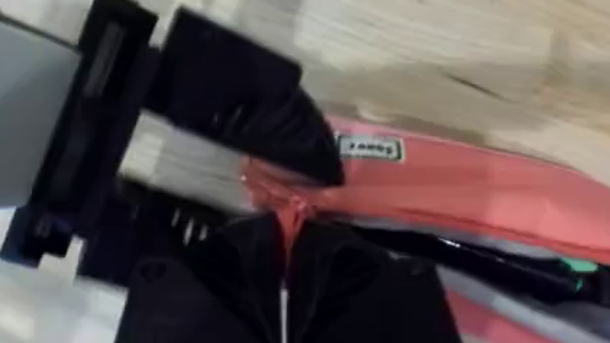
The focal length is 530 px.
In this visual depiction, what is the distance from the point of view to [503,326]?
278 mm

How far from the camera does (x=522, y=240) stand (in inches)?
9.57

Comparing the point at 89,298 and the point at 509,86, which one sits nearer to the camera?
the point at 509,86

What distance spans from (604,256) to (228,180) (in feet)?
0.713

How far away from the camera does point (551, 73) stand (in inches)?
12.68

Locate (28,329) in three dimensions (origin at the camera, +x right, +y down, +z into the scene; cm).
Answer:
(-20.4, 11.7, 37.9)

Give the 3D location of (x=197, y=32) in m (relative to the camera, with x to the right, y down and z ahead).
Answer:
(-0.039, -0.050, 0.191)

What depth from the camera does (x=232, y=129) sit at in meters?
0.208

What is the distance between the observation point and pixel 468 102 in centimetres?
32.9

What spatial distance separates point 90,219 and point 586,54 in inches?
11.32

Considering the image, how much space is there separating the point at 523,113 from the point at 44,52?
0.269 meters

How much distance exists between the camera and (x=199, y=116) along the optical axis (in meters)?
0.203

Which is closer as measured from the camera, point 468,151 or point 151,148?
point 468,151

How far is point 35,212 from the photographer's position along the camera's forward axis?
17.9 cm

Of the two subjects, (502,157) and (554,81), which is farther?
(554,81)

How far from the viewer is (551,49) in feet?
1.053

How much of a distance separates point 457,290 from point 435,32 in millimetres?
154
